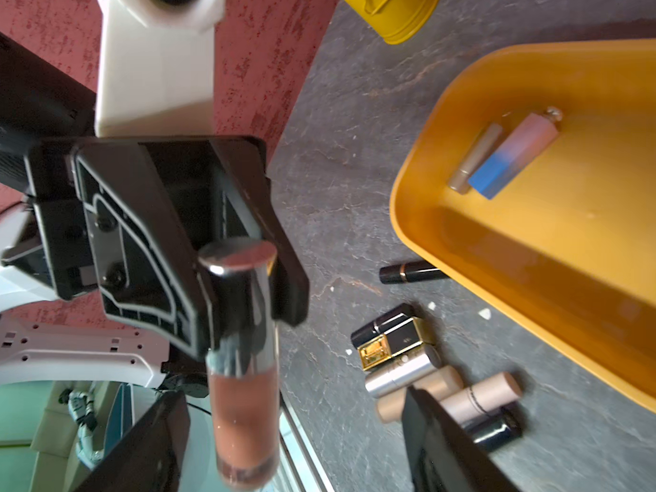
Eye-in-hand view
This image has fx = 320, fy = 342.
(1) Is the gap between the camera and the spot at pixel (154, 293) smaller than 22 cm? Answer yes or no.
Solution: yes
(2) Please determine whether the spot at pixel (369, 401) is closer to the camera than the spot at pixel (551, 90). Answer yes or no.
Solution: no
(3) If you measured from the camera, would the spot at pixel (644, 4) or the spot at pixel (380, 104) be closer?
Solution: the spot at pixel (644, 4)
(4) Tell me if the spot at pixel (604, 75) is beyond 41 cm from the camera. Answer yes or no.
Solution: no
(5) Let me know whether the spot at pixel (225, 466) is farther from the camera than 8 cm. Answer yes or no.
Solution: yes
